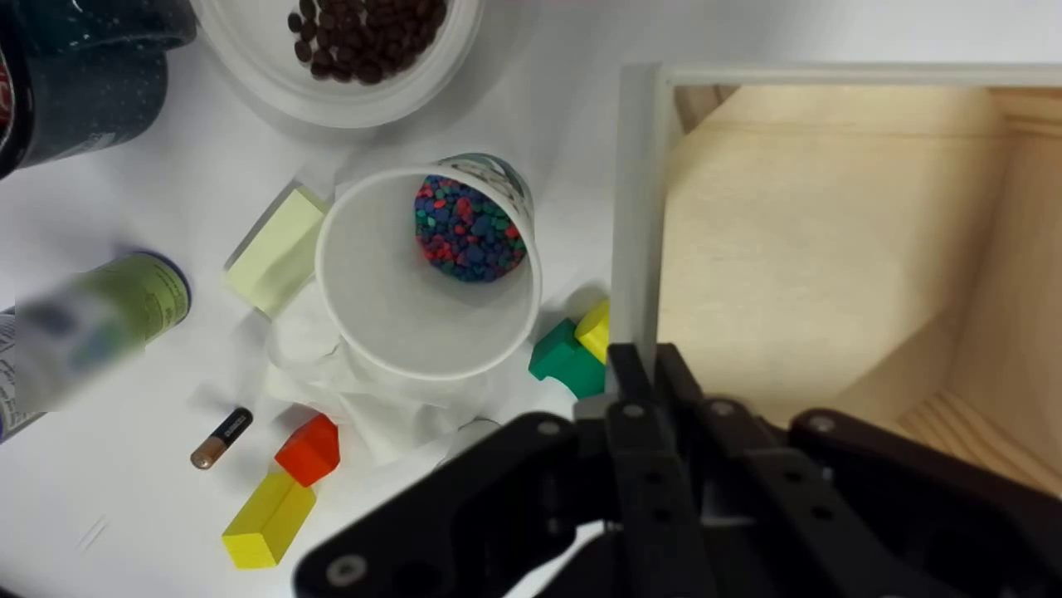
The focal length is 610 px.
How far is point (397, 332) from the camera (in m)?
0.266
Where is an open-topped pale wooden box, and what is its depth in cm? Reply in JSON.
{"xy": [839, 204], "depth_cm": 20.1}
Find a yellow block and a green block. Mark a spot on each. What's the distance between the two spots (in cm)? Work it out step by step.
Yellow block: at (263, 528), depth ≈ 37.1 cm
Green block: at (562, 360), depth ≈ 34.4 cm
Gap in the image plane ≈ 20.9 cm
Depth gap = 37.1 - 34.4 = 2.7 cm
Total distance = √(gap in the image plane² + depth gap²) = √(20.9² + 2.7²) = 21.1 cm
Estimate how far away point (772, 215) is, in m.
0.202
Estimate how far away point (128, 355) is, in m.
0.328
